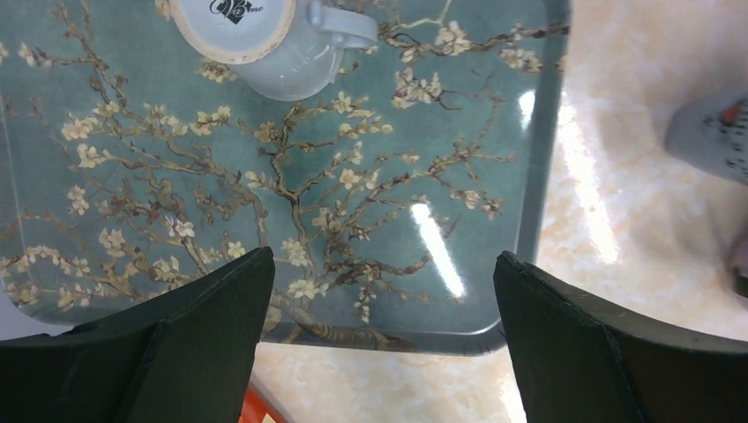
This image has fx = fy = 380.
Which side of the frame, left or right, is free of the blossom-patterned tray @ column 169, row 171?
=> right
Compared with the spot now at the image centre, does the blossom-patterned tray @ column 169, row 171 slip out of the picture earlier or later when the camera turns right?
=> earlier
